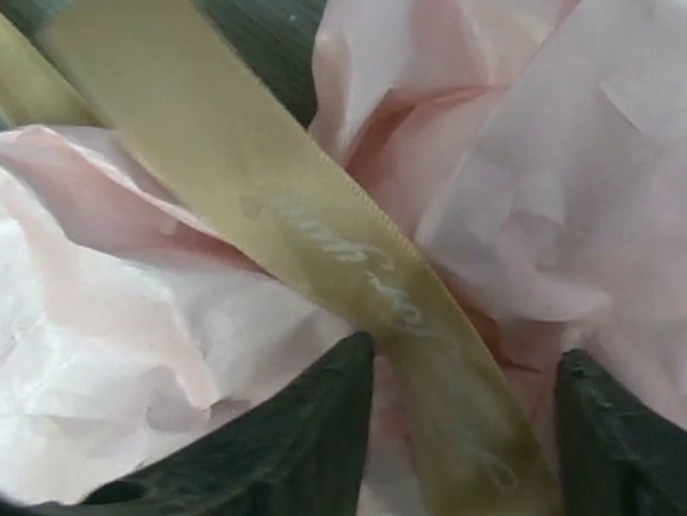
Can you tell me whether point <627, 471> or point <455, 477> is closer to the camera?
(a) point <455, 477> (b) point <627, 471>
b
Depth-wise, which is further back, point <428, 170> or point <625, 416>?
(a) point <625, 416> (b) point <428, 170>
b
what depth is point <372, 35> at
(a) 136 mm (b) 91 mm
a
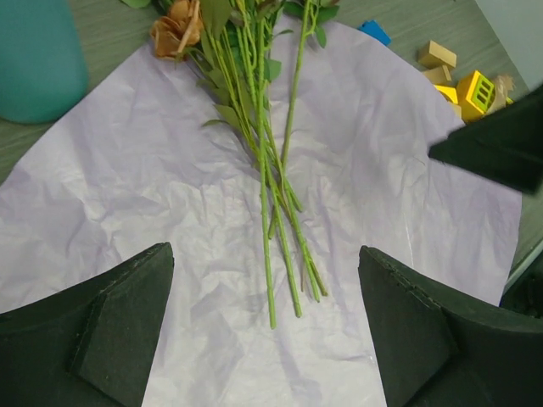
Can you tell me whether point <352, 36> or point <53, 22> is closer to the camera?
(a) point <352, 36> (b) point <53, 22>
b
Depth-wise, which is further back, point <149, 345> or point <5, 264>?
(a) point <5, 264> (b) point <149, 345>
a
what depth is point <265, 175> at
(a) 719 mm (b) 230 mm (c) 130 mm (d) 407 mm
d
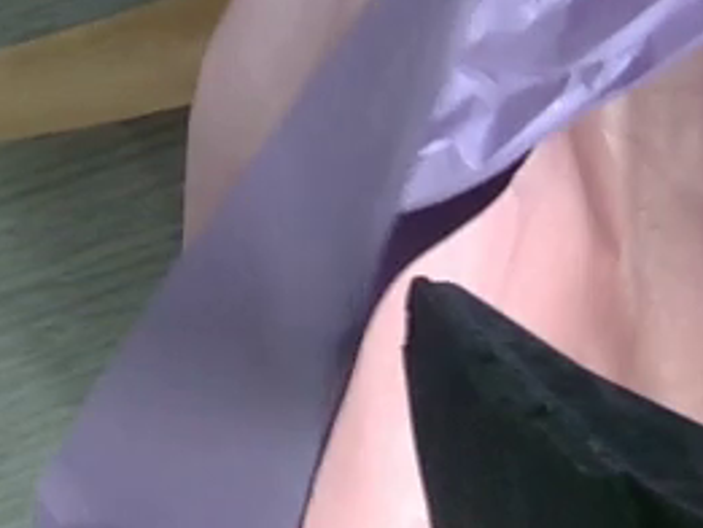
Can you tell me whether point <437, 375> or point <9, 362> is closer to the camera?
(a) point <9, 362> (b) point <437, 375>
b
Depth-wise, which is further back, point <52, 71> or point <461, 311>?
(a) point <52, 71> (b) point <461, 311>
a
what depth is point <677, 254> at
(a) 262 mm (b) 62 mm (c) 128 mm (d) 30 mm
a
